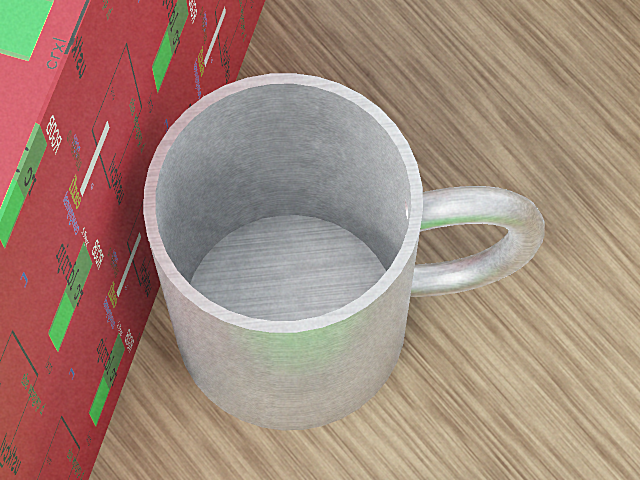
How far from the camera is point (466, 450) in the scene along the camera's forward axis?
1.664ft

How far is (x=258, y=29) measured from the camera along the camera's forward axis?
0.557 metres

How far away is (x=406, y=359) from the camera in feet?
1.697

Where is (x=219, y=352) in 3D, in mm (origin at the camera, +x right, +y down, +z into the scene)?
(-27, 30, 450)

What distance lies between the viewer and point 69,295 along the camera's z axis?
417 mm

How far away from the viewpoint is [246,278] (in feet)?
1.714

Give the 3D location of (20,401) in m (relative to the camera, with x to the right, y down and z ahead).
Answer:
(-0.071, 0.038, 0.400)

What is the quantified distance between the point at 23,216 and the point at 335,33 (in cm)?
21.8

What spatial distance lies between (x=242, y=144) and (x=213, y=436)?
94 millimetres

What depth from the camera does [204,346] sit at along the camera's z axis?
0.454m

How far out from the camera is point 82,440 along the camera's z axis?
0.480 meters

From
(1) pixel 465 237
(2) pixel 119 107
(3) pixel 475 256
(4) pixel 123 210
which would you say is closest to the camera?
(2) pixel 119 107

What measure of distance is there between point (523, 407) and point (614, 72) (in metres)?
0.118

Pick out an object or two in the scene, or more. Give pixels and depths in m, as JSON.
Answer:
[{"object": "mug", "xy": [305, 244], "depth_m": 0.526}]

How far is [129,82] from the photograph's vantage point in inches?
16.31

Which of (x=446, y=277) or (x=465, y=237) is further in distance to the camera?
(x=465, y=237)

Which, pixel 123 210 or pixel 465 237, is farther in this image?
pixel 465 237

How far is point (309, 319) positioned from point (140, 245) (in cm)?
8.0
